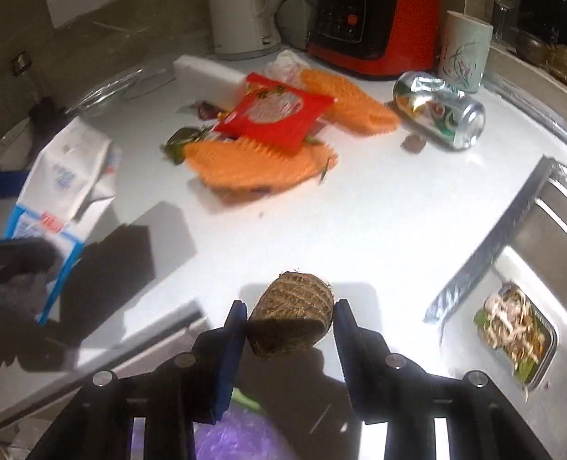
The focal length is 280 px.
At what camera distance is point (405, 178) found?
0.249 m

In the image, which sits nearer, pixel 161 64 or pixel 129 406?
pixel 129 406

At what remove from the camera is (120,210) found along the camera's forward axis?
260 mm

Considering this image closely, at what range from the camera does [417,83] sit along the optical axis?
272mm

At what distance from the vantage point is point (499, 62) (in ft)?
1.090

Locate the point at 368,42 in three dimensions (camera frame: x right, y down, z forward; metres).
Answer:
(0.124, -0.282, 0.339)

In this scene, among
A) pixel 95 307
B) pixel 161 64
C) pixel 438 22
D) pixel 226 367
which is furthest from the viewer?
pixel 161 64

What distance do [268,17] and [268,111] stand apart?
34.1 cm

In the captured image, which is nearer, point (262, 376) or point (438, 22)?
point (262, 376)

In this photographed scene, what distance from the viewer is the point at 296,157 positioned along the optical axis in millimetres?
248

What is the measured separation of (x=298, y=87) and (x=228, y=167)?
0.196m

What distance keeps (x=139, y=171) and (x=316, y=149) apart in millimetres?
205

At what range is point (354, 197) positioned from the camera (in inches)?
9.38

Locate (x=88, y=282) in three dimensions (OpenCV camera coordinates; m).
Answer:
(-0.179, 0.047, 0.209)

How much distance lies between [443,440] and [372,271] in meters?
0.130

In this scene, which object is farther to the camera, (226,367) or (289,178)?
(289,178)

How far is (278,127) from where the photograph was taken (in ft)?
0.830

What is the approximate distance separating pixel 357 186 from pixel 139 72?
1.856ft

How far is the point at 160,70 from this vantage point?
1.582ft

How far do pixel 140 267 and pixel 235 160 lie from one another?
12.0cm

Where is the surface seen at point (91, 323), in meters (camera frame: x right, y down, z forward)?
(-0.160, 0.076, 0.185)

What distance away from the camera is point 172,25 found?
461 mm

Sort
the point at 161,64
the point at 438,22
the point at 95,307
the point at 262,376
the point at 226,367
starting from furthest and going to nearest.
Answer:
1. the point at 161,64
2. the point at 438,22
3. the point at 95,307
4. the point at 262,376
5. the point at 226,367
